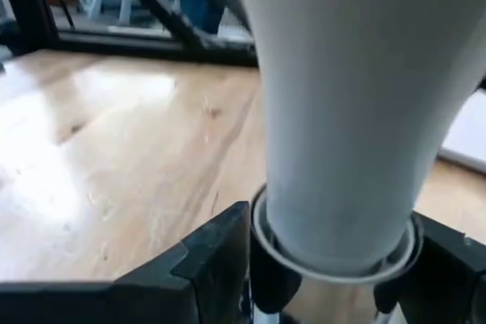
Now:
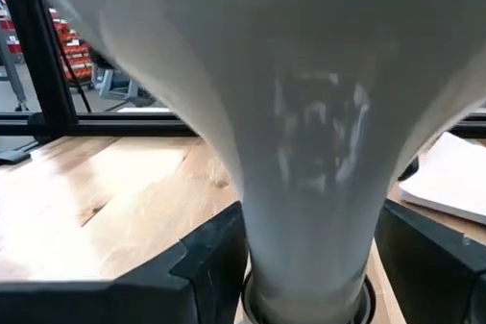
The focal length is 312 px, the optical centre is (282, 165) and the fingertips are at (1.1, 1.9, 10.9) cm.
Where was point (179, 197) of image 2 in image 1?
[167, 124]
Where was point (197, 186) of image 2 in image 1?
[188, 114]
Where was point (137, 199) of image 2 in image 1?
[122, 122]
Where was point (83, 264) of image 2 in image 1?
[58, 185]
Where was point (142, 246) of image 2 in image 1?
[124, 169]
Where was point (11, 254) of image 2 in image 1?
out of view
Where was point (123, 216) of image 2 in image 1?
[105, 138]
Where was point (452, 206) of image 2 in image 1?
[468, 155]
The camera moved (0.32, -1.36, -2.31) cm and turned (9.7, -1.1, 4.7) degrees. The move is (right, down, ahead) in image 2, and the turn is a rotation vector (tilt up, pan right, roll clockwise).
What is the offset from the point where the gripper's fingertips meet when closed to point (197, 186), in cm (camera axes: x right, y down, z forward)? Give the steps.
Match in image 1: (188, 114)
Lens distortion: small, but there's too little parallax to triangulate reliably
Depth ≈ 33.0 cm
Right of the camera = (x − centre x) × depth / focal length = (197 − 282) × 33.0 / 312 = -9.0 cm
Down from the camera = (y − centre y) × depth / focal length = (186 − 165) × 33.0 / 312 = 2.2 cm
From the fingertips = (right, down, depth) − fingertips = (-9.0, 2.2, 33.0) − (1.1, 1.9, 10.9) = (-10.1, 0.3, 22.1) cm
Is that point where the fingertips would close? no
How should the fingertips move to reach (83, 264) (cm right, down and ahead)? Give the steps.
Match in image 1: (58, 185)
Lens distortion: small
Corrected for the turn = (58, 185) rotated by (-9.7, 1.1, -4.7) degrees = (65, 257)
Disparity in x = 65 − 83 = -18 px
Pixels from centre = 65 − 282 = -217 px
Depth = (focal length × move right − pixels from centre × move ahead) / disparity = (312 × 0.32 − (-217) × (-2.31)) / (-18) = (99.84 − 501.27) / (-18) = -401.43 / (-18) = 22.3 cm
Right of the camera ≈ -14.4 cm
Down from the camera ≈ 7.2 cm
From the fingertips = (right, down, depth) − fingertips = (-14.4, 7.2, 22.3) − (1.1, 1.9, 10.9) = (-15.5, 5.3, 11.4) cm
Is that point where the fingertips would close? no
